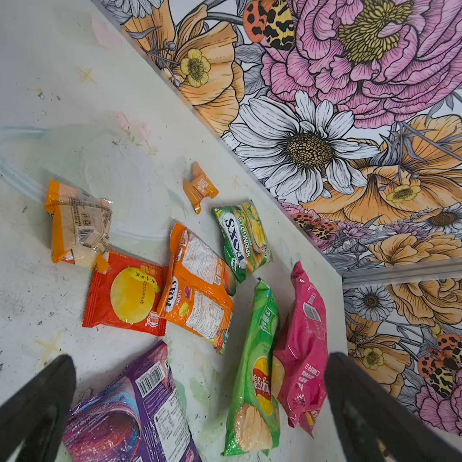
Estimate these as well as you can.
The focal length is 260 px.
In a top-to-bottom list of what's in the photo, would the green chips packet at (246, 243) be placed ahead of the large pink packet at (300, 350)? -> yes
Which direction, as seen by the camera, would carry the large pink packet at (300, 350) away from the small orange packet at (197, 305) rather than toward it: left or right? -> right
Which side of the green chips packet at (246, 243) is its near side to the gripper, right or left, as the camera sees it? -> left
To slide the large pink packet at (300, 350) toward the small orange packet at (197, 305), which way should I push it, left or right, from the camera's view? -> left
